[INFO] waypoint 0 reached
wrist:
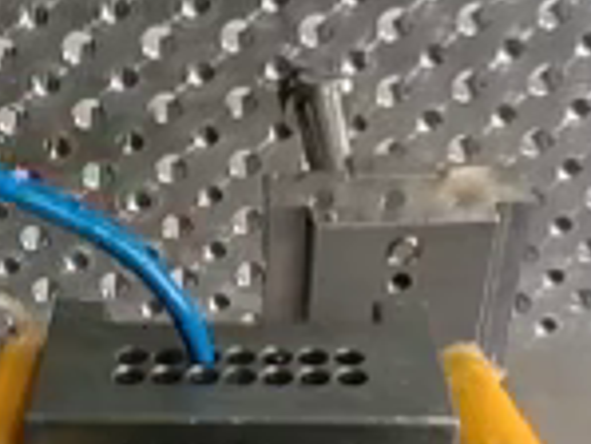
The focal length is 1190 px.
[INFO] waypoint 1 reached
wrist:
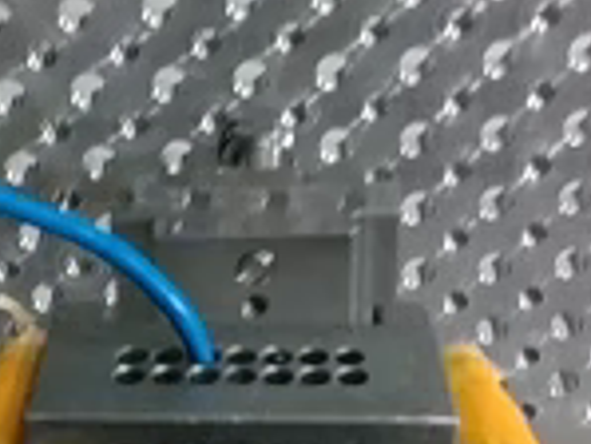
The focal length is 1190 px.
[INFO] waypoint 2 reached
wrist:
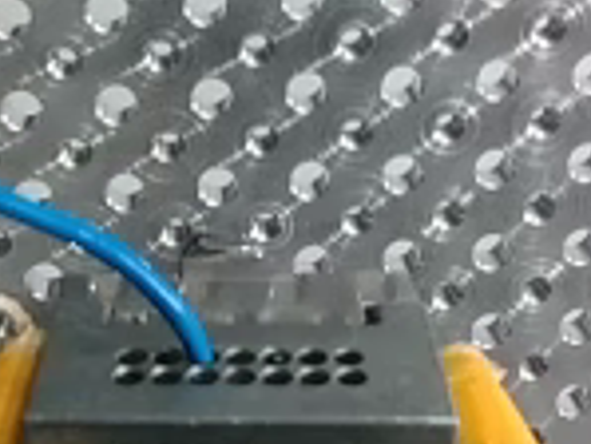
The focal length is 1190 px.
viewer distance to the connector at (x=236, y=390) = 12.1 cm.
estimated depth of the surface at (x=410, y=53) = 24.9 cm.
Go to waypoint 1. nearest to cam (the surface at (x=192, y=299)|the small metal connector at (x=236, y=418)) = The small metal connector at (x=236, y=418).
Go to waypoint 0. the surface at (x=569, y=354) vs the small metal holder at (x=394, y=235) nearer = The small metal holder at (x=394, y=235).
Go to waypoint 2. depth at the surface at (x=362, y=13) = 24.5 cm.
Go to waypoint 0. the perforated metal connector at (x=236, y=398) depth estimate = 11.6 cm.
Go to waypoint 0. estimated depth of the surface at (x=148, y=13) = 29.4 cm.
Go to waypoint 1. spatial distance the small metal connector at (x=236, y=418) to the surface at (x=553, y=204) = 21.2 cm.
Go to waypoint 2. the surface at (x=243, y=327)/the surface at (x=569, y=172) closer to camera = The surface at (x=243, y=327).
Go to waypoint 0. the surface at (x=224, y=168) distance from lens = 32.6 cm.
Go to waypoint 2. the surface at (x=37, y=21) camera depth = 24.0 cm.
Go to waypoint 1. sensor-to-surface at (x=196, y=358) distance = 12.1 cm.
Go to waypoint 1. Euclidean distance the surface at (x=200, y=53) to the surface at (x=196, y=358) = 17.5 cm.
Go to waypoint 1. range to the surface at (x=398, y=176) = 30.5 cm.
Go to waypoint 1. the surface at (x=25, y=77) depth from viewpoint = 28.6 cm.
